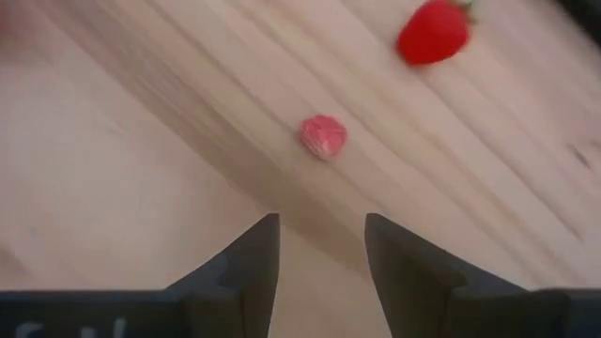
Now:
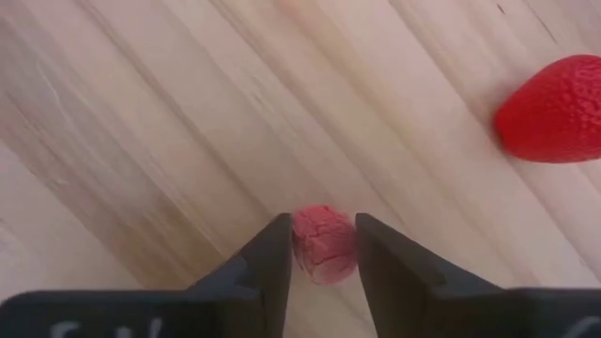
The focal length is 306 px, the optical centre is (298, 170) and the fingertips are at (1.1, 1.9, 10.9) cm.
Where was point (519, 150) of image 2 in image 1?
[413, 59]
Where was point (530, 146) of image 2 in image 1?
[417, 55]
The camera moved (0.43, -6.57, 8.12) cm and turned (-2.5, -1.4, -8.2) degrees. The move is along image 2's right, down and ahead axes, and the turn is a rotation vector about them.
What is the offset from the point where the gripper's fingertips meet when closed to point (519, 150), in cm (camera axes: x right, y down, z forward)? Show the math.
Match in image 1: (413, 59)
Lens distortion: small
With the camera's turn undone = (413, 59) rotated by (2.5, 1.4, 8.2) degrees = (440, 61)
Shift in y = 61 - 150 = -89 px
Pixels from centre = 61 - 170 = -109 px
Depth = (focal length × move down - pixels from centre × move ahead) / shift = (306 × (-6.57) - (-109) × 8.12) / (-89) = (-2010.42 - (-885.08)) / (-89) = -1125.34 / (-89) = 12.6 cm
Right of the camera ≈ 9.3 cm
Down from the camera ≈ -0.8 cm
From the fingertips = (right, down, depth) - fingertips = (9.3, -0.8, 12.6) - (1.1, 1.9, 10.9) = (8.2, -2.7, 1.7) cm
Between the fingers? no
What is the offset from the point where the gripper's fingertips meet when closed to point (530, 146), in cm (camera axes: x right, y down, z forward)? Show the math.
Match in image 1: (417, 55)
Lens distortion: small
With the camera's turn undone = (417, 55) rotated by (2.5, 1.4, 8.2) degrees = (444, 58)
Shift in y = 58 - 146 = -88 px
Pixels from centre = 58 - 170 = -112 px
Depth = (focal length × move down - pixels from centre × move ahead) / shift = (306 × (-6.57) - (-112) × 8.12) / (-88) = (-2010.42 - (-909.44)) / (-88) = -1100.98 / (-88) = 12.5 cm
Right of the camera = (x - centre x) × depth / focal length = (530 - 298) × 12.5 / 306 = 9.5 cm
Down from the camera = (y - centre y) × depth / focal length = (146 - 170) × 12.5 / 306 = -1.0 cm
From the fingertips = (right, down, depth) - fingertips = (9.5, -1.0, 12.5) - (1.1, 1.9, 10.9) = (8.4, -2.9, 1.6) cm
Between the fingers? no
